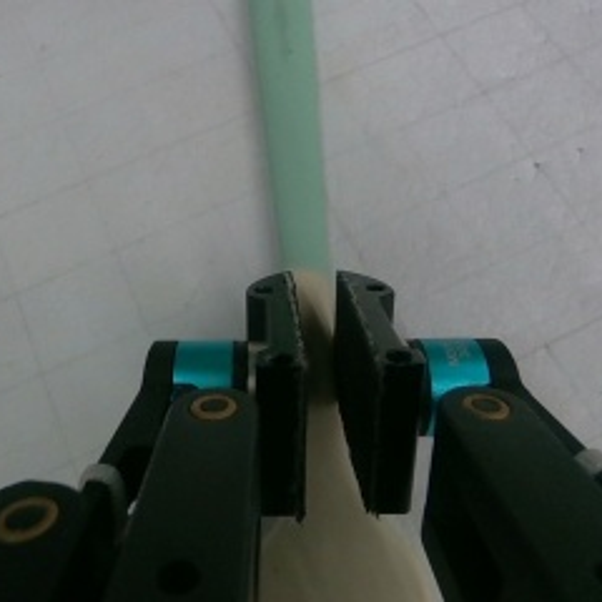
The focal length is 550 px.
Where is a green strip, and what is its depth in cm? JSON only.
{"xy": [292, 161], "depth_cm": 12.7}
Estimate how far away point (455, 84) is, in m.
0.13
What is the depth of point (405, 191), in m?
0.12
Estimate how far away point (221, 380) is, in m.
0.07
